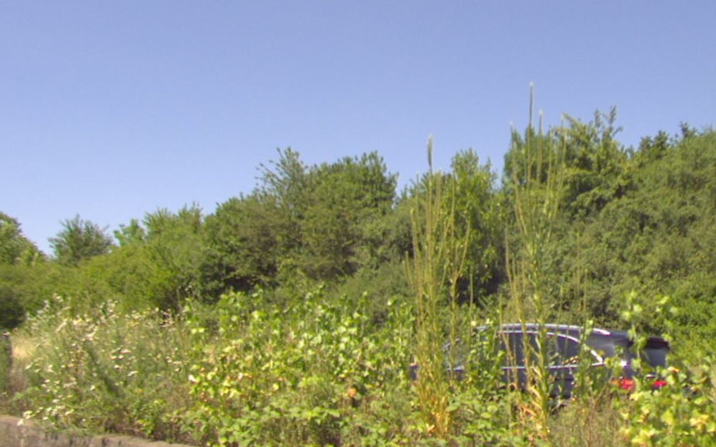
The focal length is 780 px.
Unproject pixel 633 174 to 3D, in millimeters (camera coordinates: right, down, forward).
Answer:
(12282, -2155, 33754)

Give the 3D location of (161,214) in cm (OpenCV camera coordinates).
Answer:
(-1583, -55, 6688)

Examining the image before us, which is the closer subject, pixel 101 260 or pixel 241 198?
pixel 241 198

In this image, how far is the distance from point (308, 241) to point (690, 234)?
20.9 m

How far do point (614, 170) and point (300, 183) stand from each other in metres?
19.8

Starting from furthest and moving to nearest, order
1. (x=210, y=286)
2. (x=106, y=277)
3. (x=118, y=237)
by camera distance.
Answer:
1. (x=118, y=237)
2. (x=106, y=277)
3. (x=210, y=286)

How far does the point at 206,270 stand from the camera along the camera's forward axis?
4715 centimetres

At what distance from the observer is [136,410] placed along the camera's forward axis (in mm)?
4868

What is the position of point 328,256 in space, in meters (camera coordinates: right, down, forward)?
(-1.55, 1.84, 43.89)

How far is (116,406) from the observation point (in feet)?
16.8

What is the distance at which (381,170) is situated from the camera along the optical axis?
46008mm

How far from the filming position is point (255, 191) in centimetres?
4703

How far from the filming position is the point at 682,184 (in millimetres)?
29604

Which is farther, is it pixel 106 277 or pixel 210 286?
pixel 106 277

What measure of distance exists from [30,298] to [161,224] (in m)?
11.7

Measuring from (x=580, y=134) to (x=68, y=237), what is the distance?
81.4 m

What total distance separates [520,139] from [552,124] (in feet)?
0.65

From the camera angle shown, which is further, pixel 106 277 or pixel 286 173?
pixel 106 277

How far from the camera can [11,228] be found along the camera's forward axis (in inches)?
3356

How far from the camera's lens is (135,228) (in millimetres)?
67847

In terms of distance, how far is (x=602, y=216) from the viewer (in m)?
30.8

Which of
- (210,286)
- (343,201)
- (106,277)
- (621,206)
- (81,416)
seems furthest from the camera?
(106,277)

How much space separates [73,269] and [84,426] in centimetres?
7441
